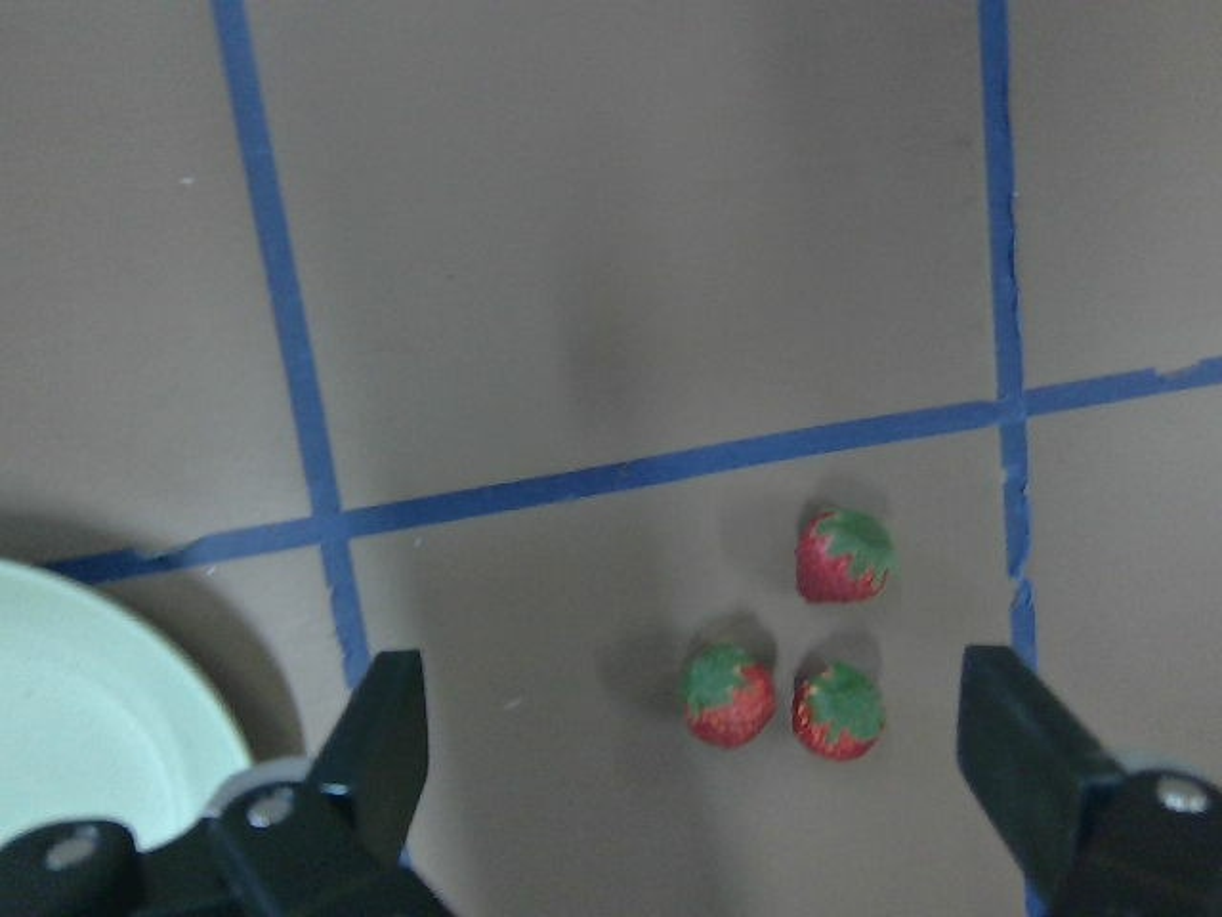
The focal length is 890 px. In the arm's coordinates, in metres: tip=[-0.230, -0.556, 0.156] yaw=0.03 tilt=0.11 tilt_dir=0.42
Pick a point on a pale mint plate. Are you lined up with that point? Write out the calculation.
Pale mint plate: pixel (117, 734)
Where the gripper would land: (627, 498)
Gap right in the picture ~ -0.172 m
Gap up in the picture ~ -0.073 m
Picture right, in the arm's axes = (cos(yaw), sin(yaw)) = (cos(0.03), sin(0.03)) = (1.000, 0.030)
Picture up, in the arm's axes = (-sin(yaw), cos(yaw)) = (-0.030, 1.000)
Move = gap right * picture right + gap up * picture up = -0.172 * (1.000, 0.030) + (-0.073) * (-0.030, 1.000) = (-0.170, -0.078) m
Goal = tip + move = (-0.230, -0.556) + (-0.170, -0.078) = (-0.400, -0.634) m
Length of the move = sqrt((-0.170)**2 + (-0.078)**2) = 0.187 m
Lined up (within 0.02 m)? 0.187 >= 0.02, so no
